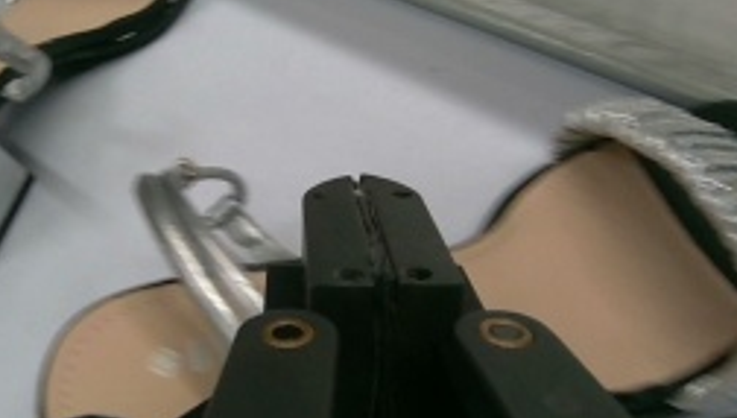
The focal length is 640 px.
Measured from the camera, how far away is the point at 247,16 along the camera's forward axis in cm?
31.5

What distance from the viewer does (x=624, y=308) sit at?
0.184 metres

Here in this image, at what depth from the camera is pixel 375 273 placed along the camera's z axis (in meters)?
0.084

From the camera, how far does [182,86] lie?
28.4cm

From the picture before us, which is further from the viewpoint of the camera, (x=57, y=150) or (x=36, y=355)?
(x=57, y=150)

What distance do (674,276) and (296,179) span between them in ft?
0.428

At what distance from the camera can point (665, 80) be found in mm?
259

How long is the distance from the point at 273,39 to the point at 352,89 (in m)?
0.055

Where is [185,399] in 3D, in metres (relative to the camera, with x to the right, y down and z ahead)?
(-0.040, 0.042, 0.137)

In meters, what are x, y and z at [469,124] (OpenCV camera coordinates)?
(0.040, -0.034, 0.259)

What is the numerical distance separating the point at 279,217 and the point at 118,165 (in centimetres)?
7.7

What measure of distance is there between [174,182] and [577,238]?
0.124 meters

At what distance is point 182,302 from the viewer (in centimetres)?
15.4

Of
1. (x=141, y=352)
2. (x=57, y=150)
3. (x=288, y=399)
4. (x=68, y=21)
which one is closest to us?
(x=288, y=399)

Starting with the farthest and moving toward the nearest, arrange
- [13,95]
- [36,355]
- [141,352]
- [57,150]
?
[57,150], [13,95], [36,355], [141,352]

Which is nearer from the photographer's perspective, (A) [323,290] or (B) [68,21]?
(A) [323,290]

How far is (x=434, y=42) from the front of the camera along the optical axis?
29.2 cm

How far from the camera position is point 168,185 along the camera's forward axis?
0.143 m

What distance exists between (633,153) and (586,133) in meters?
0.018

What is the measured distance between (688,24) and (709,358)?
0.171 meters

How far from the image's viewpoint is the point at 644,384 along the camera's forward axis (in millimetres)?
172

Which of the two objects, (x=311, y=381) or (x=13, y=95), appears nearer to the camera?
(x=311, y=381)

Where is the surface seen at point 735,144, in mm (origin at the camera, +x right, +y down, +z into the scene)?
(100, -18, 184)
